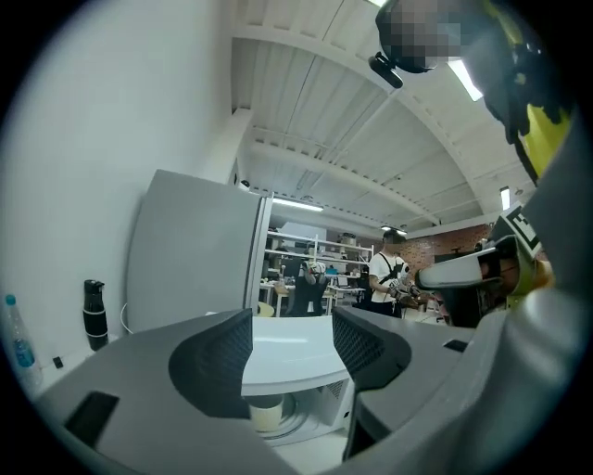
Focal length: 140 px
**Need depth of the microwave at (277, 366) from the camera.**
18.8 cm

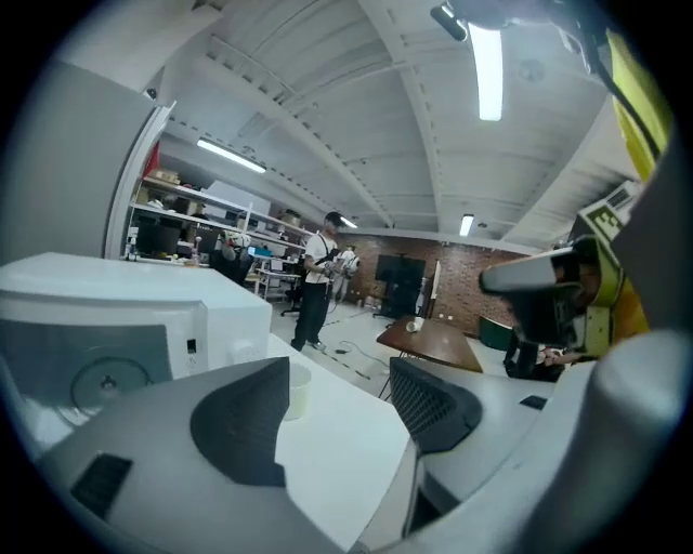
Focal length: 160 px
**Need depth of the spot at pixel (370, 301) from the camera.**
497.7 cm

